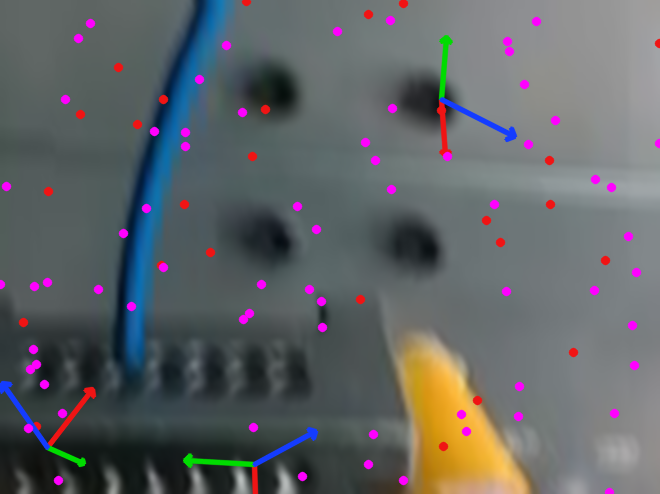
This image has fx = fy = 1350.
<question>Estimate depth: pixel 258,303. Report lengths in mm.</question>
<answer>282</answer>
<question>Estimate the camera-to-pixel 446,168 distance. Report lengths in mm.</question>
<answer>278</answer>
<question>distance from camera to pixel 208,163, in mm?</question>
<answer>276</answer>
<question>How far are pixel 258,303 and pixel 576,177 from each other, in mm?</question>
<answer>69</answer>
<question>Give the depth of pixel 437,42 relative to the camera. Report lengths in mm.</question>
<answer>273</answer>
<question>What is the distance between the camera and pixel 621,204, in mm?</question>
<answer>281</answer>
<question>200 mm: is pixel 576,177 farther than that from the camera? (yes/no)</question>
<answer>yes</answer>
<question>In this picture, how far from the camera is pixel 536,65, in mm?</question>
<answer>274</answer>
